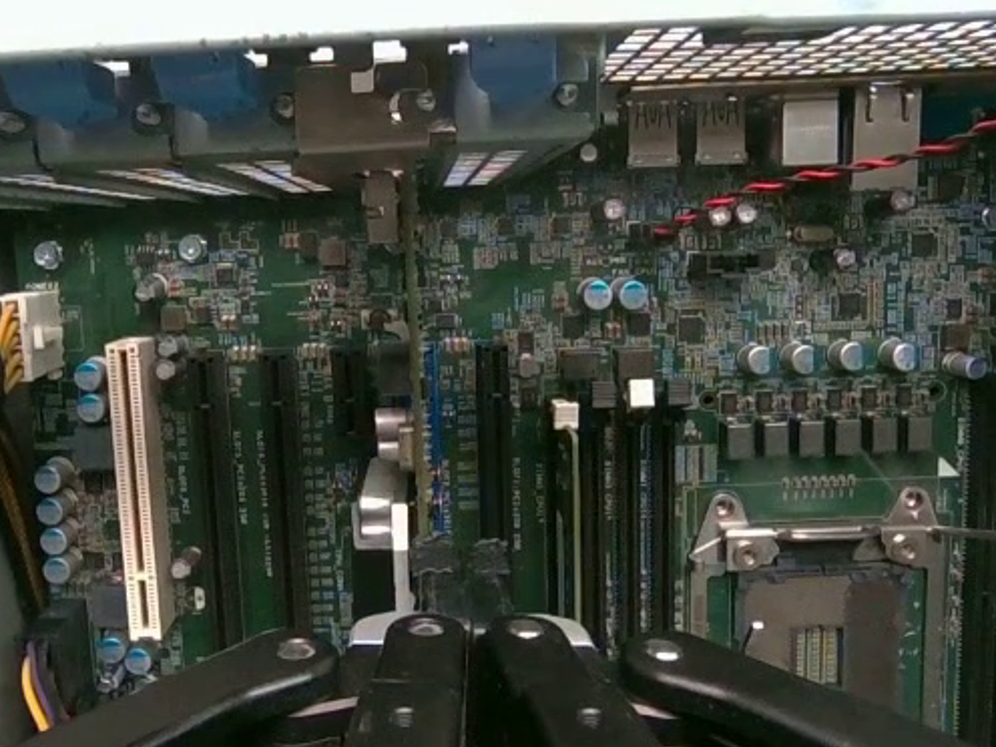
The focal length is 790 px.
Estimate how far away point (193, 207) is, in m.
0.23
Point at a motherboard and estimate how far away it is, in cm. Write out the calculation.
Position in the image: (476, 402)
Edges: (32, 395), (967, 431)
Span in pixels = sqrt((967 - 32)**2 + (431 - 395)**2) = 936 px
True span ~ 27.5 cm
Depth = focal length * true span / span in pixels = 790 * 27.5 / 936 = 23.2 cm
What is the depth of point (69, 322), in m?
0.23
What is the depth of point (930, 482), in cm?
23.1
